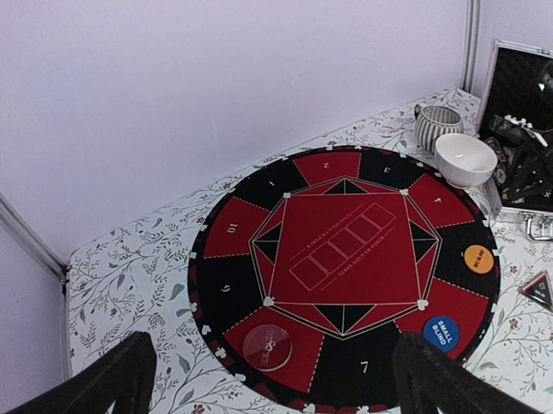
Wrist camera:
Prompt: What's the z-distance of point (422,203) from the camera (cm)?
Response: roughly 44.7 centimetres

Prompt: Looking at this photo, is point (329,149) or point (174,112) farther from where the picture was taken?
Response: point (329,149)

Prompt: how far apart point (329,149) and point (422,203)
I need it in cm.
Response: roughly 22.4 centimetres

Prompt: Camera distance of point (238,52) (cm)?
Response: roughly 45.1 centimetres

